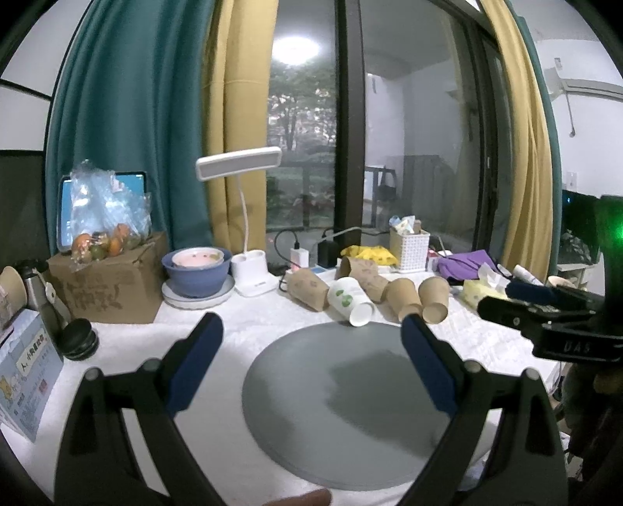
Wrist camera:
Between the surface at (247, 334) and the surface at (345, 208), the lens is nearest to the surface at (247, 334).
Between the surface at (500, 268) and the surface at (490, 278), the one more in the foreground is the surface at (490, 278).
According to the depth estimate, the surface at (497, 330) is 35.0 centimeters from the camera.
